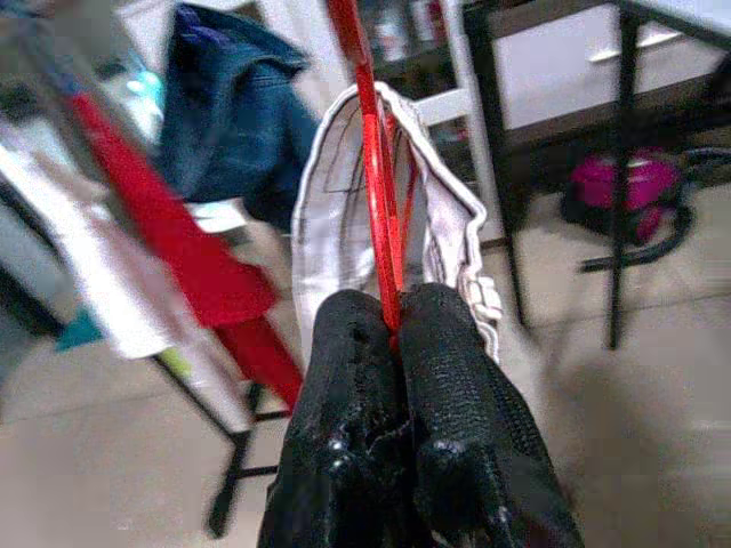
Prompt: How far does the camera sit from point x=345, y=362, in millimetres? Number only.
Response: 69

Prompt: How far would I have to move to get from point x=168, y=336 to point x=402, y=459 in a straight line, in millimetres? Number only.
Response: 662

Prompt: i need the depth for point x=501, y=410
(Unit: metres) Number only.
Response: 0.062

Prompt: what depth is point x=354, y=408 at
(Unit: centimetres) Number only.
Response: 6.1

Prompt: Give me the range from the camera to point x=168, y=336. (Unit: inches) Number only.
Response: 25.8

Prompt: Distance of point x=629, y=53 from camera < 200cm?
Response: yep

